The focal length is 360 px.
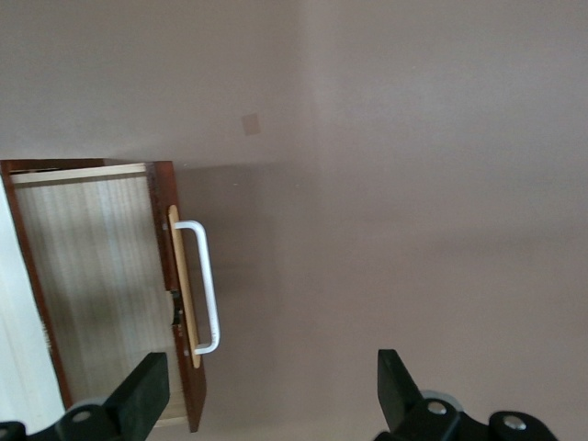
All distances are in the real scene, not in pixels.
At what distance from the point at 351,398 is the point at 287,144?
466 millimetres

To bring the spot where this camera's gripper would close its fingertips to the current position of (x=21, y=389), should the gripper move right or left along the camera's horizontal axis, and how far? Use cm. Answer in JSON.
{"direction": "left", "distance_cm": 24.9}

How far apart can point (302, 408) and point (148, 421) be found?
0.589 metres

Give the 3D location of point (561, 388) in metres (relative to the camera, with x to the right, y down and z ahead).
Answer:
(0.500, 0.306, 0.670)

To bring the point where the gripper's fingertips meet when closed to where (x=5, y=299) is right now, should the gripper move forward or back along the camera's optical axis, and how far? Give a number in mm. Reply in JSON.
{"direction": "forward", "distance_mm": 167}

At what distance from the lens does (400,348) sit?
24.93 inches

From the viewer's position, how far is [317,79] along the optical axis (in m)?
0.530

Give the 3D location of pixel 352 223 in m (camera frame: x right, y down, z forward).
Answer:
(0.090, -0.003, 0.581)

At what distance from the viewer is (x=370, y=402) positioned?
25.76 inches

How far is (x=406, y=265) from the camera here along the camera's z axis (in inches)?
23.65

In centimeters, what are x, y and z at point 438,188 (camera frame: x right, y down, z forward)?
(23.0, -6.0, 57.6)

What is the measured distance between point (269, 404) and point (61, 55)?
65.1 centimetres

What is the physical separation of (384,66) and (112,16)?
396 mm

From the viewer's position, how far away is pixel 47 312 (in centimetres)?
37.8

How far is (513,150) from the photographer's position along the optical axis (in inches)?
22.39

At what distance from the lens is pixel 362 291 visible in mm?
606

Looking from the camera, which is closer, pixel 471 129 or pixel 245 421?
pixel 471 129

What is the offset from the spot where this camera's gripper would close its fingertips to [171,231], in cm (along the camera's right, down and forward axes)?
(-12.9, -4.5, 23.8)

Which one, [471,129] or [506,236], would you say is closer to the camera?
[471,129]

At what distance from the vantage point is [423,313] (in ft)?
2.038

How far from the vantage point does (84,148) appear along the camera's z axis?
1.749 feet

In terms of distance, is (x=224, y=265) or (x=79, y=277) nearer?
(x=79, y=277)

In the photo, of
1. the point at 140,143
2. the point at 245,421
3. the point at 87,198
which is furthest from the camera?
the point at 245,421

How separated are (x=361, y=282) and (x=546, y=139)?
1.232 ft

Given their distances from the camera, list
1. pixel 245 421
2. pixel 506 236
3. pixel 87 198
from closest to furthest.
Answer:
pixel 87 198 < pixel 506 236 < pixel 245 421

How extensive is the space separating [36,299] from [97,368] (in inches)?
6.01

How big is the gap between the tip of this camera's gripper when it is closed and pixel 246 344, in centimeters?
48.3
